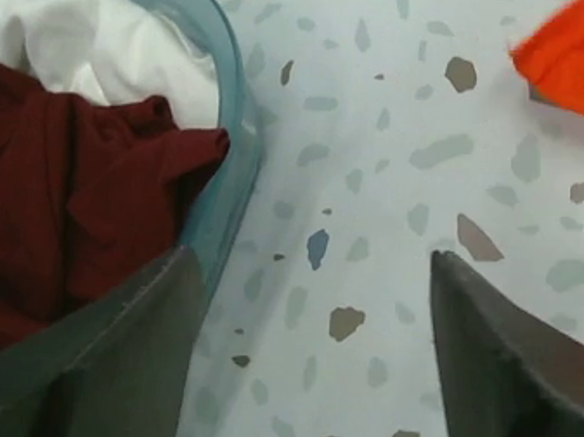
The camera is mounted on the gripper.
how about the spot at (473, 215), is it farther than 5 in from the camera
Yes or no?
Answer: yes
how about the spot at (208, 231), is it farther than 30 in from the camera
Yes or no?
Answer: no
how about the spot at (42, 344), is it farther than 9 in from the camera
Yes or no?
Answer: no
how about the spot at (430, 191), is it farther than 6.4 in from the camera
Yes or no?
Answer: yes
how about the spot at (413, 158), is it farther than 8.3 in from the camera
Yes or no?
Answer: yes
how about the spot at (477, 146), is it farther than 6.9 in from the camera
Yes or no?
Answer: yes
